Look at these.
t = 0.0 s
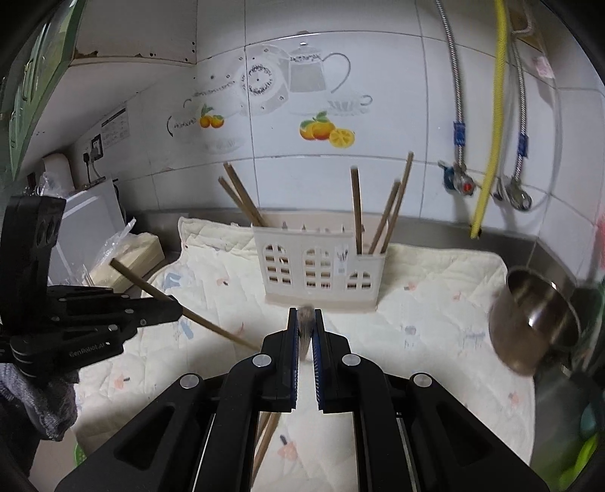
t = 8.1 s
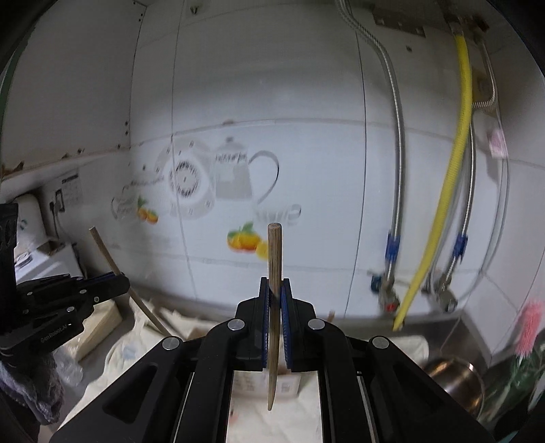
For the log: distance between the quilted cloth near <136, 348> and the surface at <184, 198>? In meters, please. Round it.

0.40 m

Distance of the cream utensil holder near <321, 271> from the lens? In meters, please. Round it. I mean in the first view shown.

0.34 m

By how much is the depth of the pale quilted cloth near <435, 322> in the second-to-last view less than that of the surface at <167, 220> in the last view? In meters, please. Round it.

0.07 m

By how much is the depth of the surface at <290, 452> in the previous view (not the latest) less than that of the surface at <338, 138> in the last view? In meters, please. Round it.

0.10 m

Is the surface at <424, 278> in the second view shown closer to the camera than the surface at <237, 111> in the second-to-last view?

yes

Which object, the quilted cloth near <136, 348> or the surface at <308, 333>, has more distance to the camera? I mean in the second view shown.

the quilted cloth near <136, 348>

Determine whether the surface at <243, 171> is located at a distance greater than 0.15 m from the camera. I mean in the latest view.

yes

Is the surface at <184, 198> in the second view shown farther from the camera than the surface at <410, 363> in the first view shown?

yes

